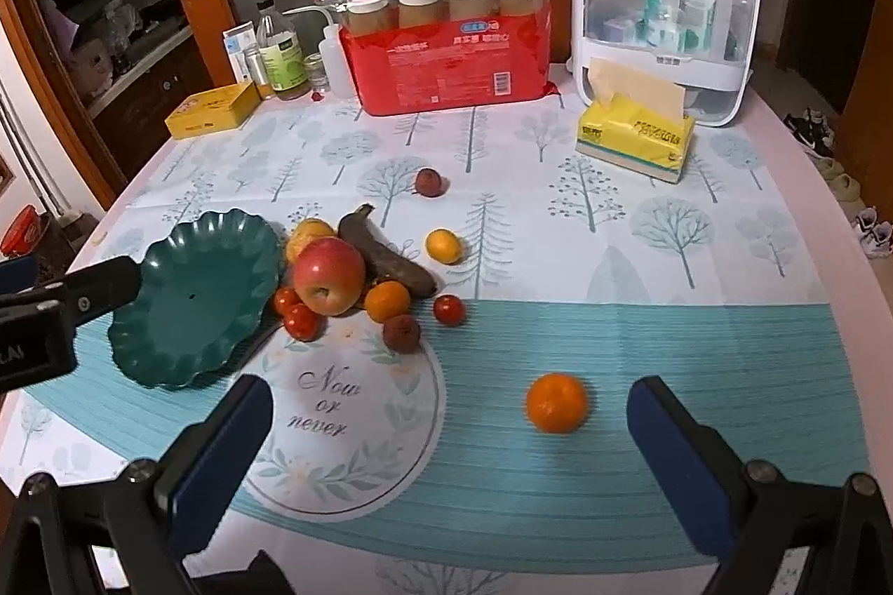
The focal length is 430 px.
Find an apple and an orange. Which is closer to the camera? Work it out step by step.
Apple: pixel (329, 269), depth ~ 35.8 cm
Orange: pixel (555, 400), depth ~ 28.3 cm
Depths: 28.3 < 35.8
Answer: orange
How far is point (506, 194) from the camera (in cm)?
47.8
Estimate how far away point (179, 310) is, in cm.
41.3
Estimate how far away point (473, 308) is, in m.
0.38
